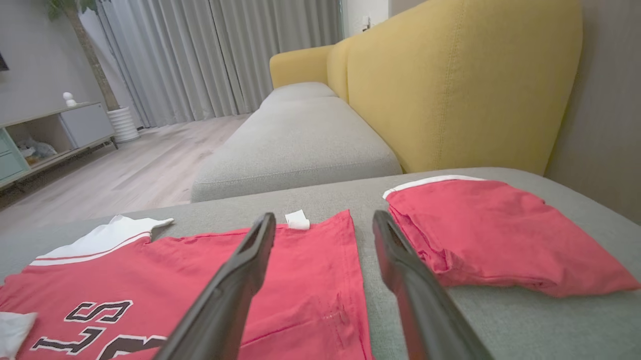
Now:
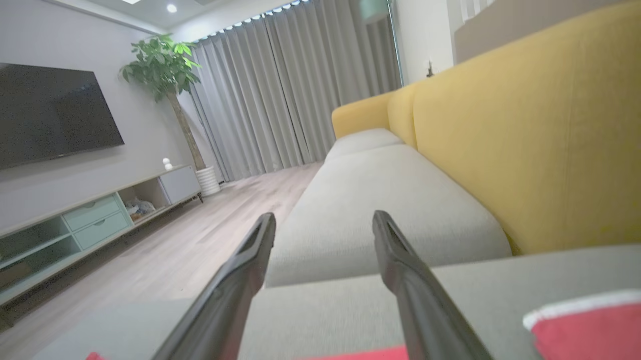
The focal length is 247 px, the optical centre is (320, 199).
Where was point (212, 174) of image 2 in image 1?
[128, 117]
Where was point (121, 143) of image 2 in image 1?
[4, 68]
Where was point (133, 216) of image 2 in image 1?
[29, 159]
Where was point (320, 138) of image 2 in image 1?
[257, 89]
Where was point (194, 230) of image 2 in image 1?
[109, 176]
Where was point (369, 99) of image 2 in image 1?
[309, 50]
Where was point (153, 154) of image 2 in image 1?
[51, 86]
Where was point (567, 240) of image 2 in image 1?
[440, 168]
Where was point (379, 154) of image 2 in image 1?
[312, 103]
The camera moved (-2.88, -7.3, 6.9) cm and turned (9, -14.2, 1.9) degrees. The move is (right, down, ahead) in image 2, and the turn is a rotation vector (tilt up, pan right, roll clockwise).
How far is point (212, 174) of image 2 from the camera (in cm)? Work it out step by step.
Same point in image 1: (128, 117)
Lens distortion: small
Without the rotation = (128, 117) rotated by (-9, 14.2, -1.9) degrees = (215, 171)
Shift in x = 215 − 212 = 3 px, too small to triangulate
Estimated depth ≈ 327.8 cm
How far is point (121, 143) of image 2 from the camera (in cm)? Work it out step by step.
Same point in image 1: (4, 68)
Lens distortion: too large to triangulate
Estimated depth ≈ 237.9 cm
